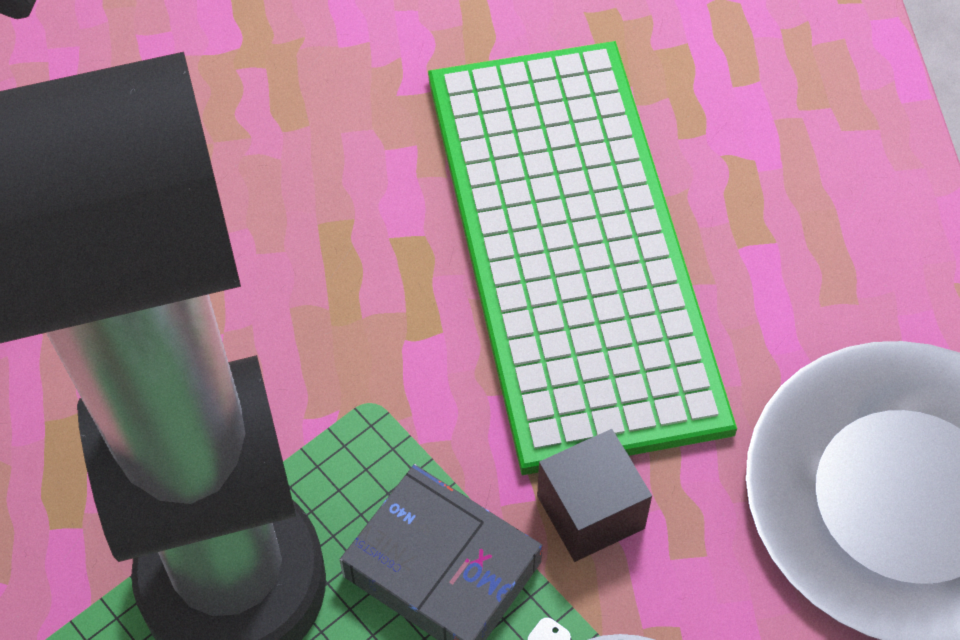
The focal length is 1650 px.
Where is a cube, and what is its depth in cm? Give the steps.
Position in the image: (593, 495)
Endpoints: (571, 447), (616, 542)
Apparent size = √((616 − 571)² + (542 − 447)²) = 105 px
Actual size ≈ 6.2 cm
Depth = focal length × actual size / apparent size = 1650 × 6.2 / 105 = 97.4 cm
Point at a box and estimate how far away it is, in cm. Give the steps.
Position in the image: (441, 559)
Endpoints: (374, 514), (510, 605)
Apparent size = √((510 − 374)² + (605 − 514)²) = 164 px
Actual size ≈ 9.2 cm
Depth = focal length × actual size / apparent size = 1650 × 9.2 / 164 = 92.6 cm
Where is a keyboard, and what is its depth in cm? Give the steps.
Position in the image: (576, 256)
Endpoints: (475, 278), (675, 231)
Apparent size = √((675 − 475)² + (278 − 231)²) = 205 px
Actual size ≈ 13.1 cm
Depth = focal length × actual size / apparent size = 1650 × 13.1 / 205 = 105.4 cm
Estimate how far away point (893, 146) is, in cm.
109.0
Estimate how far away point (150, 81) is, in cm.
51.3
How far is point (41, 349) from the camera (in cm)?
101.2
